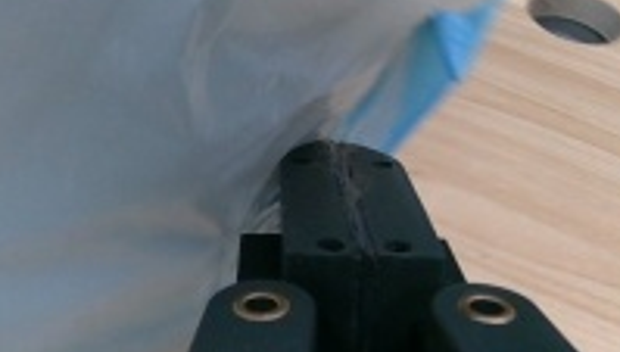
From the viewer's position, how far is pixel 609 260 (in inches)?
9.67

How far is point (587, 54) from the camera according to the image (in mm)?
330

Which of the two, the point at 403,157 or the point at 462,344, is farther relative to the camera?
the point at 403,157

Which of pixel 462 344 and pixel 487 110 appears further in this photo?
pixel 487 110

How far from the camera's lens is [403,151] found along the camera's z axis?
0.899ft

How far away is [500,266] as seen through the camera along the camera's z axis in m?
0.240

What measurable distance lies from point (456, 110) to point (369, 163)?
7.12 inches

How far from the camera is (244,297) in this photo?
0.250ft

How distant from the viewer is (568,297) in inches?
9.17

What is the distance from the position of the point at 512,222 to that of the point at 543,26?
137mm

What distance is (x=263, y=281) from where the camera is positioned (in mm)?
79

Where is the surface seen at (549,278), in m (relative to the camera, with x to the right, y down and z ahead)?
(0.083, 0.036, 0.237)

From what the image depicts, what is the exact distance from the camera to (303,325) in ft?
0.233

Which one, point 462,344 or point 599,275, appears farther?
point 599,275

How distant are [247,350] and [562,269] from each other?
19.9 cm

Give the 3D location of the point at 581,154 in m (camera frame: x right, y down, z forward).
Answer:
(0.110, -0.009, 0.282)

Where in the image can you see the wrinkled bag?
(7,70)
